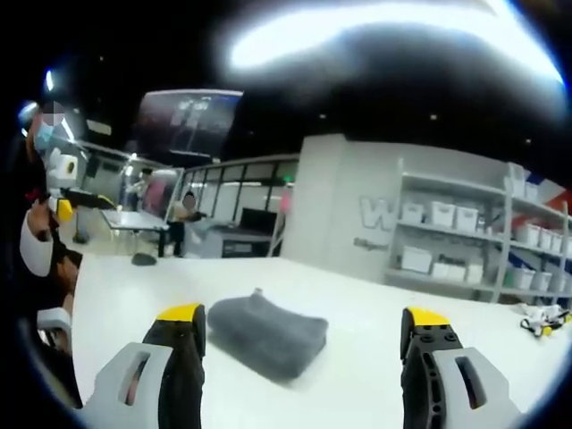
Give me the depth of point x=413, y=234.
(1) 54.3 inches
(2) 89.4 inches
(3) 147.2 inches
(2)
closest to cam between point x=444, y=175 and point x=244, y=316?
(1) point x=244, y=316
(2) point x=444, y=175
(1)
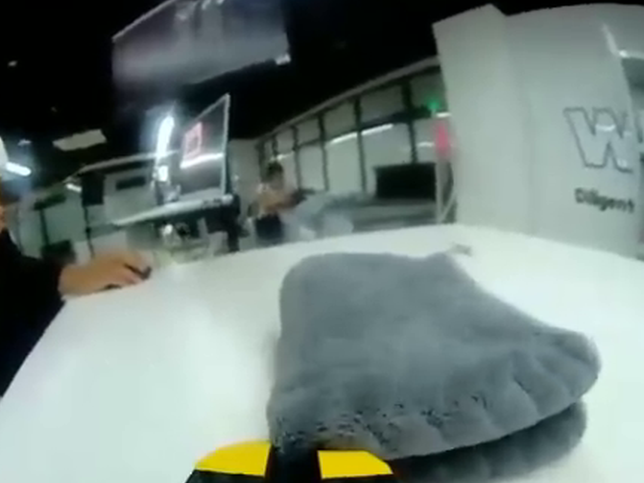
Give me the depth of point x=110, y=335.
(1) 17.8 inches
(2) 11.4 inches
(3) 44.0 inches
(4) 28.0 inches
(2)
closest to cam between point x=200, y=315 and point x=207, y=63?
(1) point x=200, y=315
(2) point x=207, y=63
(1)
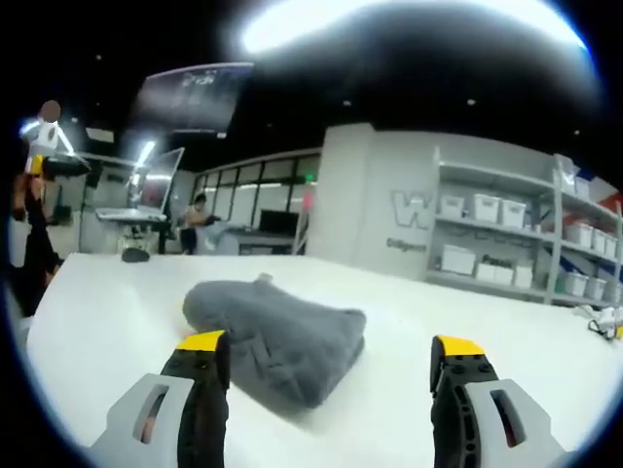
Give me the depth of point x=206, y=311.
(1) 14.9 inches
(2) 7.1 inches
(2)
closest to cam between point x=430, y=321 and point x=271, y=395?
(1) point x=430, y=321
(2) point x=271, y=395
(2)
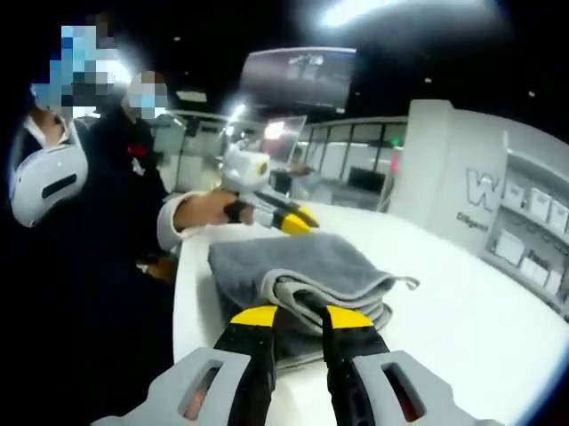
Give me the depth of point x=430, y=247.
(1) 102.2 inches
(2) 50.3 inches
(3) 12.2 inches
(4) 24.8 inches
(4)
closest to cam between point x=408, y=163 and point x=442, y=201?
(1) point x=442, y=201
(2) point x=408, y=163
(1)
